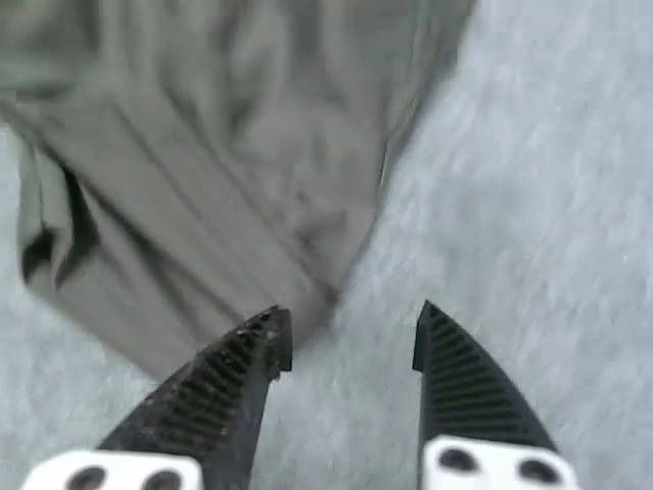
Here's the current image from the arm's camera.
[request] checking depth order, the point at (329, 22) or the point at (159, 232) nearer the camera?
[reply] the point at (159, 232)
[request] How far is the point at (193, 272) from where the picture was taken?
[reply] 18.7cm.
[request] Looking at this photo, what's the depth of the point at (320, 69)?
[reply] It's about 21.1cm away.
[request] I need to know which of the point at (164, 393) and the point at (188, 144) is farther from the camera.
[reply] Looks like the point at (188, 144).
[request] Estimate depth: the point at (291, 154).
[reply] 20.4cm.
